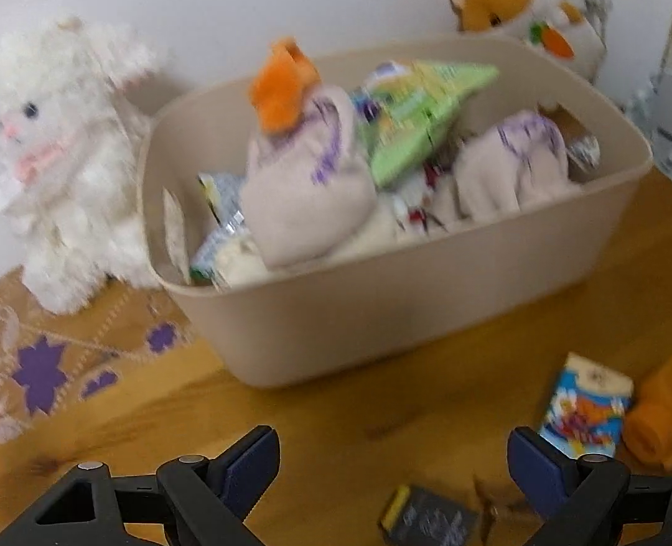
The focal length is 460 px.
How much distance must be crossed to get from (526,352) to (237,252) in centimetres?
21.4

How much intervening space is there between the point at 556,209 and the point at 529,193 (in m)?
0.032

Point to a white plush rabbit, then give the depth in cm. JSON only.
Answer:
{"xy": [66, 153], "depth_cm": 26.2}

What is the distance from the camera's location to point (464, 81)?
0.933 ft

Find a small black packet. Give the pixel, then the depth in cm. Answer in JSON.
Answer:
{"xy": [434, 523], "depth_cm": 21.3}

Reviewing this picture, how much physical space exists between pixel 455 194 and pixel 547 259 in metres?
0.070

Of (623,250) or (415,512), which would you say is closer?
(415,512)

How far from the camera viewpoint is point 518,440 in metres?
0.116

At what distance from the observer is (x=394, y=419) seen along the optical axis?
0.950ft

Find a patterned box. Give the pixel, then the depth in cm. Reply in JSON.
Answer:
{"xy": [23, 377], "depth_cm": 31.0}

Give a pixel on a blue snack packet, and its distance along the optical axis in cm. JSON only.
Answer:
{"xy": [586, 411], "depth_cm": 24.4}

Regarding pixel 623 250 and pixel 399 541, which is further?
pixel 623 250

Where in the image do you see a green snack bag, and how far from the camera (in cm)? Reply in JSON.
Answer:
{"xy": [427, 104], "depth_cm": 28.2}

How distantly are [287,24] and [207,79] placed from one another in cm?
9.3

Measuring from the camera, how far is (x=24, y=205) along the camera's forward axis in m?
0.273

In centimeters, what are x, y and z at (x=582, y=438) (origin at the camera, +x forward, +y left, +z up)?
(23.3, -14.5, -9.6)

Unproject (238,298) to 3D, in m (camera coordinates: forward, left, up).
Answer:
(0.205, 0.044, -0.011)

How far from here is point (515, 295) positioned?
30.0 cm

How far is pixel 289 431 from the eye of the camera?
0.284 meters

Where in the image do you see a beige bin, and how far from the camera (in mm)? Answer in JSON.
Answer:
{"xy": [427, 296], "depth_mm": 252}

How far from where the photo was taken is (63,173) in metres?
0.268

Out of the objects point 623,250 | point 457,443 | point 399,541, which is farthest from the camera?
point 623,250

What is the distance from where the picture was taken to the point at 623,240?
377 mm
